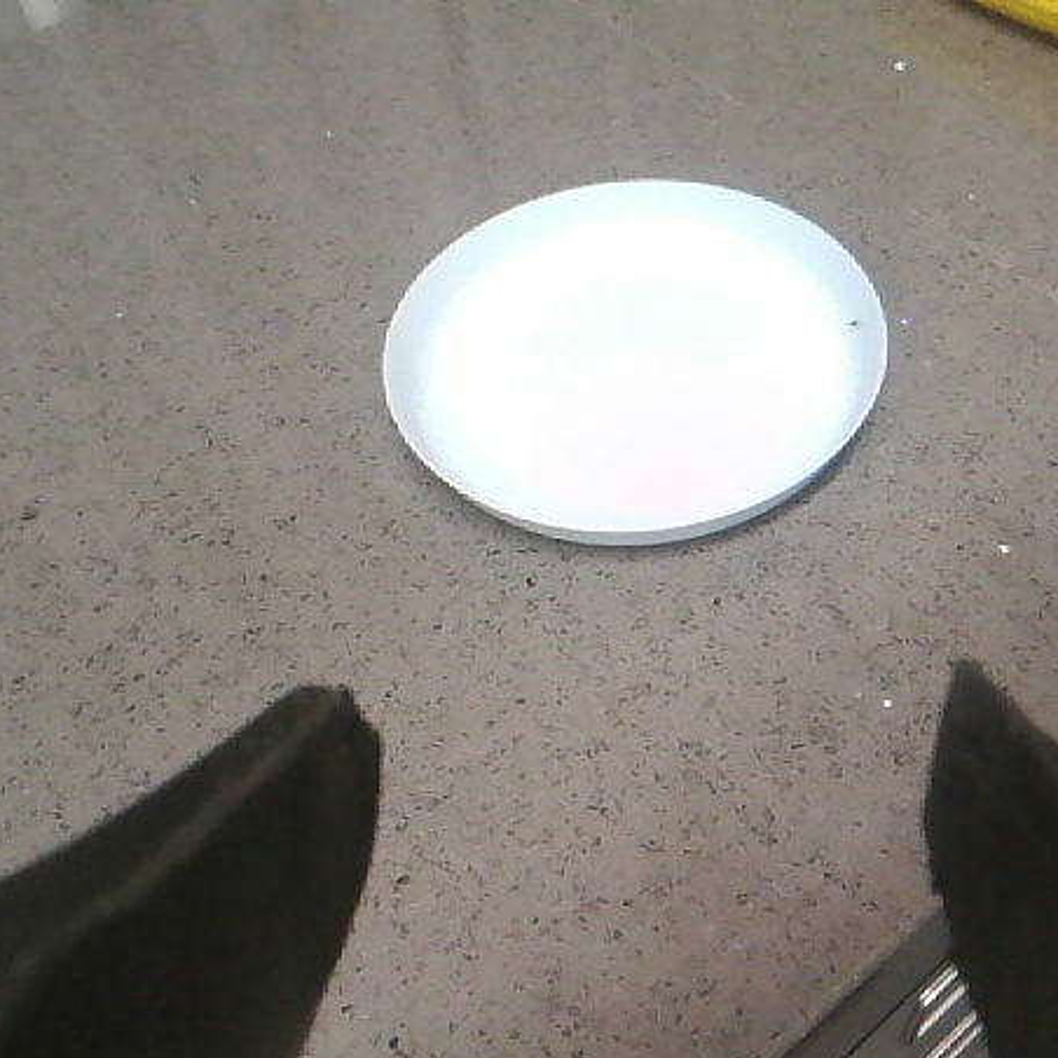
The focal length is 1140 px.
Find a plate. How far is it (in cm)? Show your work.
Location: (630, 363)
Edges: (385, 362), (885, 362)
Size in pixels = 885 - 385 = 500 px
True size: about 18.2 cm
Distance = focal length * true size / size in pixels = 1140 * 18.2 / 500 = 41.5 cm
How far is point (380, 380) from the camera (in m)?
0.44
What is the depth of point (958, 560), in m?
0.37
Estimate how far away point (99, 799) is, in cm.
33.9
